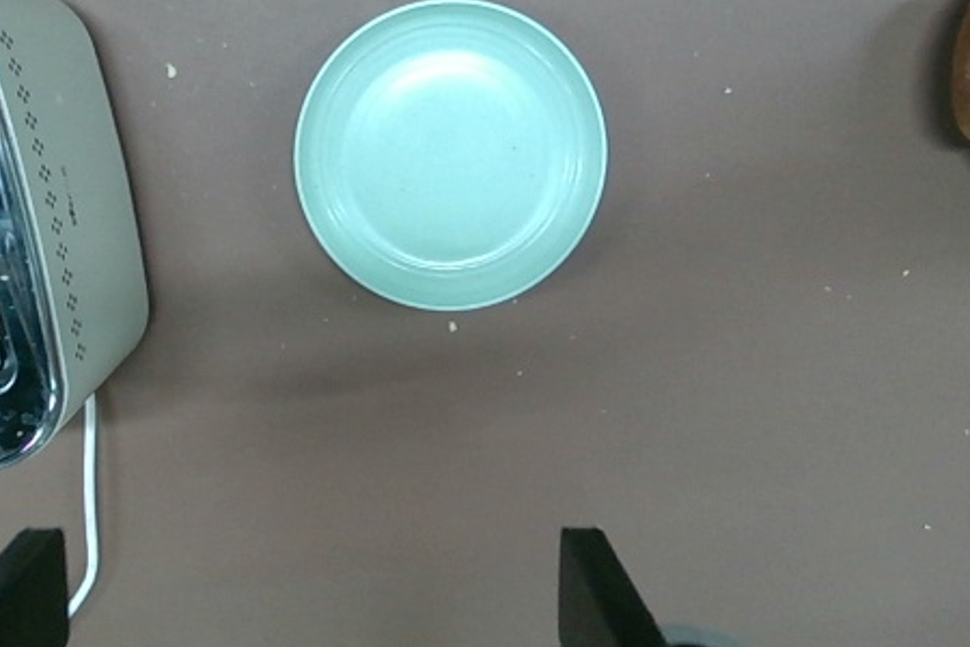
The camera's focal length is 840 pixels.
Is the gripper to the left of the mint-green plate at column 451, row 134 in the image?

Yes

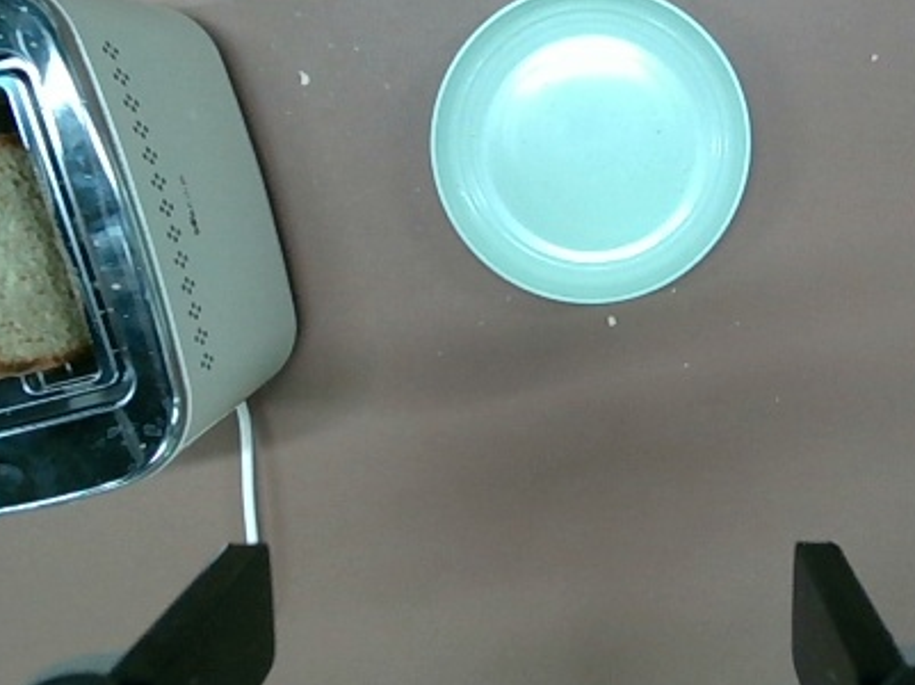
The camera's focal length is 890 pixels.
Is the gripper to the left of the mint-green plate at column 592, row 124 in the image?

Yes

